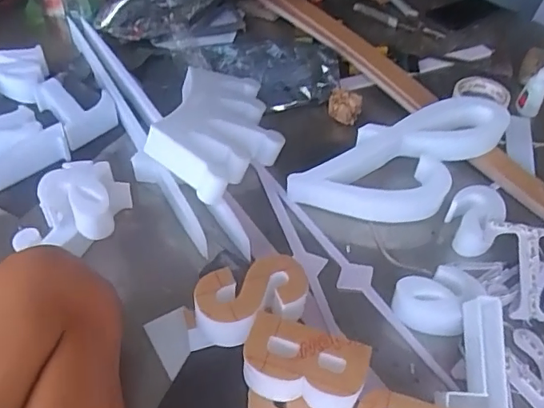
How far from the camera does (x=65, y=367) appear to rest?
0.428 metres

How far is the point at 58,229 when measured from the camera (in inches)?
24.94

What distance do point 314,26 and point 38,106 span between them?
0.531m

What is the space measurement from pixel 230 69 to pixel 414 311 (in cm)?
55.1

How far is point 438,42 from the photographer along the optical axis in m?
1.021

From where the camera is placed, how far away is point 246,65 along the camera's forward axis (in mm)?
936

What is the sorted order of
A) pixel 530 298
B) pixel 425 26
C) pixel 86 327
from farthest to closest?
1. pixel 425 26
2. pixel 530 298
3. pixel 86 327

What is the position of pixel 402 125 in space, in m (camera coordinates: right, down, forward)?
(0.184, -0.111, 0.740)

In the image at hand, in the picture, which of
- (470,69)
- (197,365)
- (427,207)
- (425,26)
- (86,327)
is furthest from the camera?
(425,26)

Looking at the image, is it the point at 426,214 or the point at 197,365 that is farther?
the point at 426,214

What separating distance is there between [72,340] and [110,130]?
437 millimetres

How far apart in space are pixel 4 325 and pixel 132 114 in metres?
0.441

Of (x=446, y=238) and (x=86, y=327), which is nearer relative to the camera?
(x=86, y=327)

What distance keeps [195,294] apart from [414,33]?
80.8cm

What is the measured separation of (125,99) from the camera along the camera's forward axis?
819 millimetres

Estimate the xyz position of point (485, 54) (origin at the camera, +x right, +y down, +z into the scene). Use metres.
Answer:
(0.414, -0.291, 1.017)

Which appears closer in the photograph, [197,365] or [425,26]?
[197,365]

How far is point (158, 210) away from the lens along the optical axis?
0.750 m

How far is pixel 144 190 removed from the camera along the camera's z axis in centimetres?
73.6

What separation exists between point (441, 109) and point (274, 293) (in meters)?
0.400

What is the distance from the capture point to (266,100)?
0.836 metres

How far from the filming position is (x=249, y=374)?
48.5cm

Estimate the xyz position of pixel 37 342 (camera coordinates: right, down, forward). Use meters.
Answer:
(-0.193, 0.114, 0.431)
